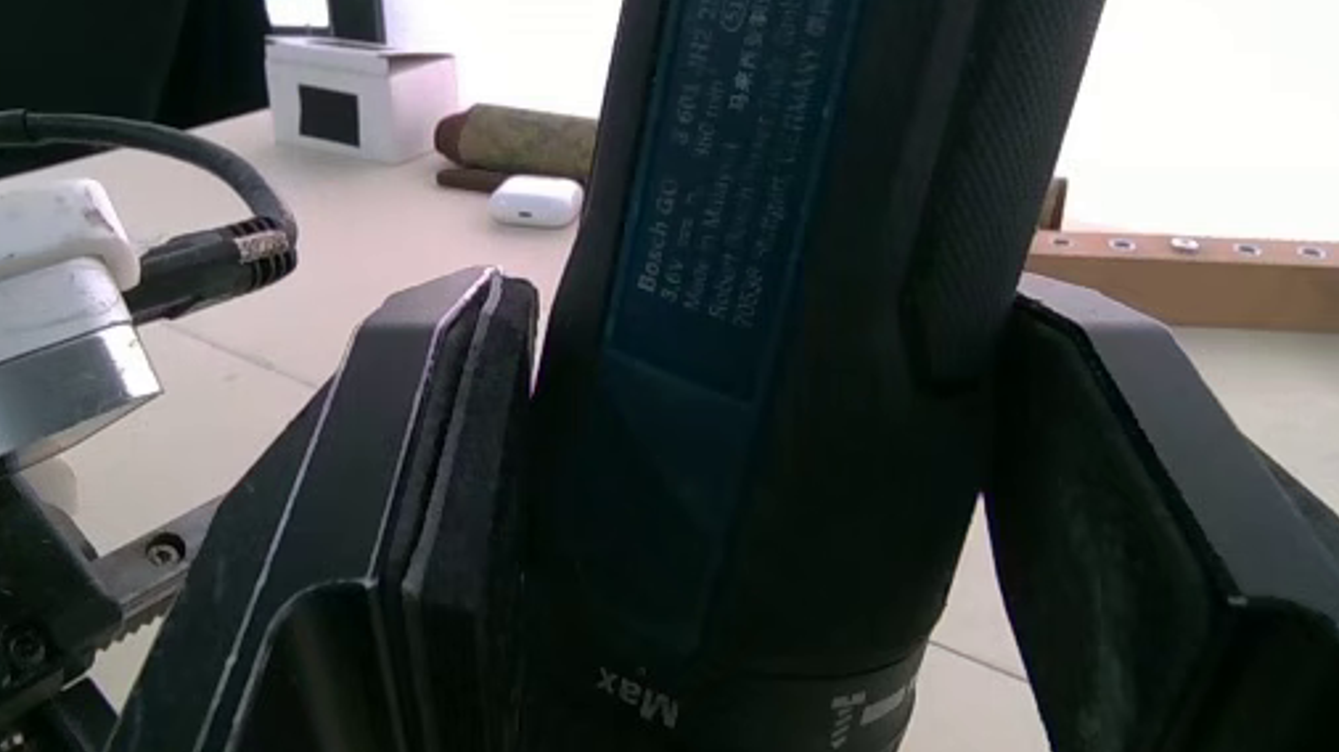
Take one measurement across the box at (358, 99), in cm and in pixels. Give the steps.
True size ≈ 8.0 cm
Opposite edges: (351, 155), (366, 44)
Size in the image = √((366 − 351)² + (155 − 44)²) = 112 px
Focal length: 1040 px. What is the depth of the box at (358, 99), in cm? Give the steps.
Distance from the camera = focal length × true size ÷ size in the image = 1040 × 8.0 ÷ 112 = 74.3 cm
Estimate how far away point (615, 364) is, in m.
0.077
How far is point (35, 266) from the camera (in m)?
0.108
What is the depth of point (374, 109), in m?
0.721
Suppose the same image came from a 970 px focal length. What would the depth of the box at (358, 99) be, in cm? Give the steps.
Distance from the camera = focal length × true size ÷ size in the image = 970 × 8.0 ÷ 112 = 69.3 cm
